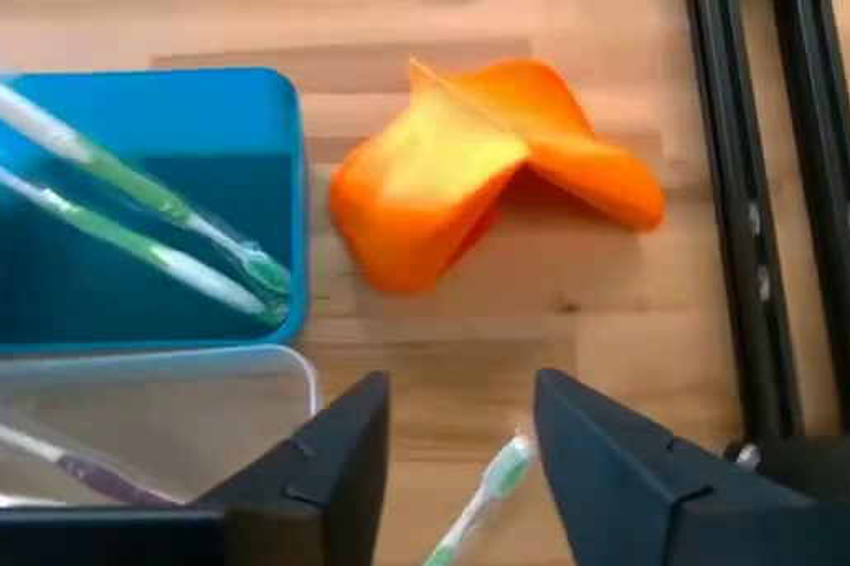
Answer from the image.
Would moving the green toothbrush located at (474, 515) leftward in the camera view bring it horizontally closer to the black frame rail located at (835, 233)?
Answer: no
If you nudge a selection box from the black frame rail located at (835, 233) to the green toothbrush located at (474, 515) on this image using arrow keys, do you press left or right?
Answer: left
